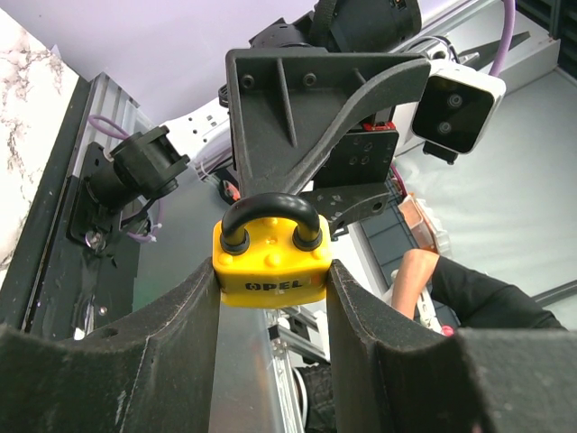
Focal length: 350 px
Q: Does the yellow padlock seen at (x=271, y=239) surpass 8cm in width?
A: no
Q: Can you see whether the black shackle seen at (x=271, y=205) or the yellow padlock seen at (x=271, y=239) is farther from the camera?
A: the yellow padlock
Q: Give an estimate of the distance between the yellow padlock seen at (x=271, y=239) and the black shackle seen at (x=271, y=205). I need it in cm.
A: 2.7cm
